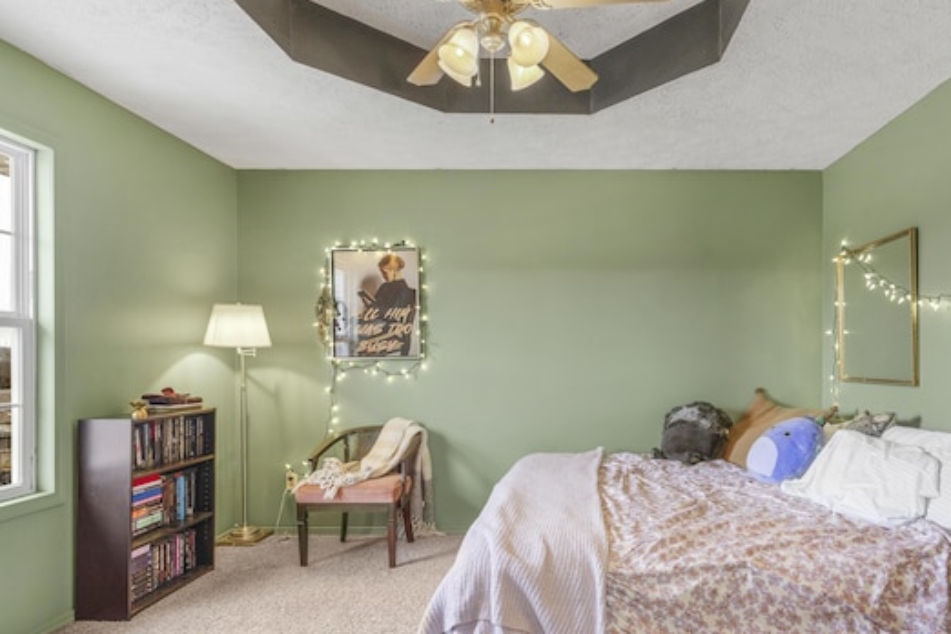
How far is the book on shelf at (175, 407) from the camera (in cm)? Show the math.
Edges: (140, 408), (203, 405)
True size ~ 34.4 cm
Size in the image = sqrt((203 - 140)**2 + (408 - 405)**2) = 63 px
Focal length ~ 540 px
Depth = focal length * true size / size in the image = 540 * 34.4 / 63 = 294.9 cm
